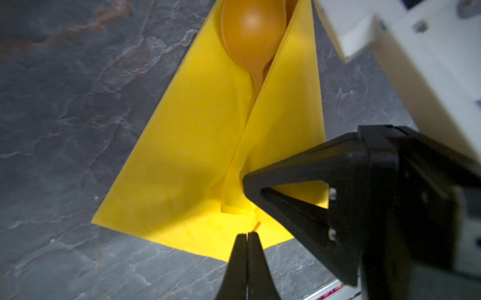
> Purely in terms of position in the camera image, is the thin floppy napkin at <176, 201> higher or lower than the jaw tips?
higher
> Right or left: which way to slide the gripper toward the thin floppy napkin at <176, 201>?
left
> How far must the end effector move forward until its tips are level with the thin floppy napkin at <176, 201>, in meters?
0.028 meters
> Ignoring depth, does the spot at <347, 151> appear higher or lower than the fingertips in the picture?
higher
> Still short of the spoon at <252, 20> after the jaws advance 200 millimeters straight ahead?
no
